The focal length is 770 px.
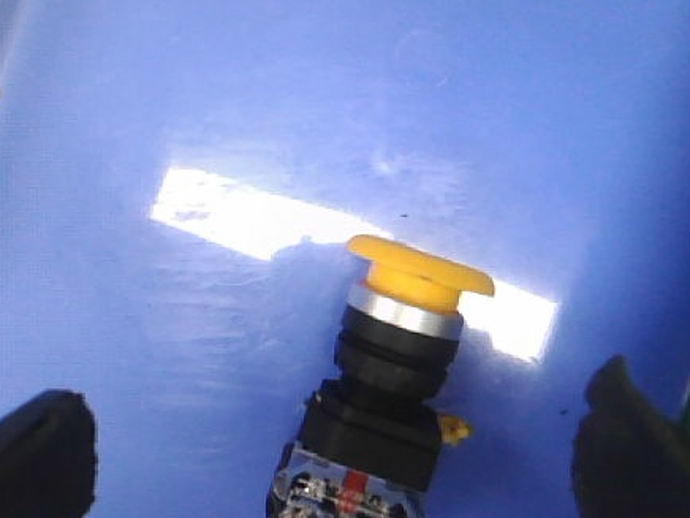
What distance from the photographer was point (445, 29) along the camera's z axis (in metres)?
0.22

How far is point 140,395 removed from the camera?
0.710 feet

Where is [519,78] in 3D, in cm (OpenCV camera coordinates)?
(4.8, -5.0, 21.5)

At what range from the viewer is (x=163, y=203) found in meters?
0.22

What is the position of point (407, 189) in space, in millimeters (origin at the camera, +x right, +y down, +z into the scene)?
(17, -19, 216)

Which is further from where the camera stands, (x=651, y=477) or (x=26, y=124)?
(x=26, y=124)

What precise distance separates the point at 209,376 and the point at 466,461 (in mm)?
75

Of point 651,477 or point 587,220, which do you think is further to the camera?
point 587,220

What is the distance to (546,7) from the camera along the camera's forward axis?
0.708 ft

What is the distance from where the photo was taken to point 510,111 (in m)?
0.21

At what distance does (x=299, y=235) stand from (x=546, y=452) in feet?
0.30

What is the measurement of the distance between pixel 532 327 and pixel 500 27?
0.08 m

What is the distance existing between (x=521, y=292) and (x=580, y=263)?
1.8 centimetres

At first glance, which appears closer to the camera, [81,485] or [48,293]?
[81,485]

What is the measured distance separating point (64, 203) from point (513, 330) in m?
0.13

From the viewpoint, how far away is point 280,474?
187 mm

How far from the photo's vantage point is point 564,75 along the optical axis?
21.5cm

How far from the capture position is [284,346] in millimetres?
216

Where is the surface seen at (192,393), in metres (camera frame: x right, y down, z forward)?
(-0.043, 0.038, 0.216)

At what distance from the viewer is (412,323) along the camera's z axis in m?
0.18

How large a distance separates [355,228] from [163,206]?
0.05m
